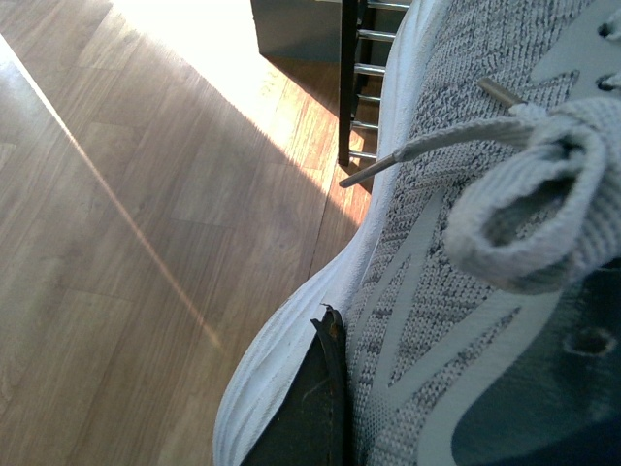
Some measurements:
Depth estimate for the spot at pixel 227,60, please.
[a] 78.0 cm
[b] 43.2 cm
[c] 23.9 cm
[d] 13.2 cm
[a]
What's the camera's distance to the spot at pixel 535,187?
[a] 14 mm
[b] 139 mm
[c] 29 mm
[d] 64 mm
[d]
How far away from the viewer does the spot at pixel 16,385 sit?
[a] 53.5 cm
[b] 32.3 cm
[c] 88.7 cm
[a]
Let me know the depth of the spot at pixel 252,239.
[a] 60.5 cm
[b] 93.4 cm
[a]
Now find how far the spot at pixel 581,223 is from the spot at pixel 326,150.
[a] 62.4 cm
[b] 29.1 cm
[a]
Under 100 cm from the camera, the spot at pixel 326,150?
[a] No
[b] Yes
[b]
